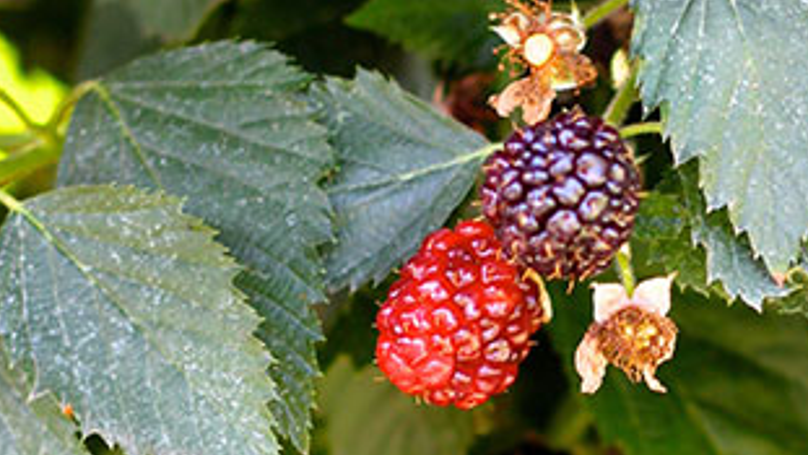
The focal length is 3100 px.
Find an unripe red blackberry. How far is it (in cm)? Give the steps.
Location: (458, 318)
Opposite edges: (429, 401), (489, 222)
Size in pixels = √((489 - 429)² + (401 - 222)²) = 189 px
Real size ≈ 2.1 cm
Distance from the camera = focal length · real size / size in pixels = 3100 · 2.1 / 189 = 34.4 cm
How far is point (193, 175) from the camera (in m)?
0.360
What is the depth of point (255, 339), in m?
0.346
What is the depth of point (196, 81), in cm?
36.5
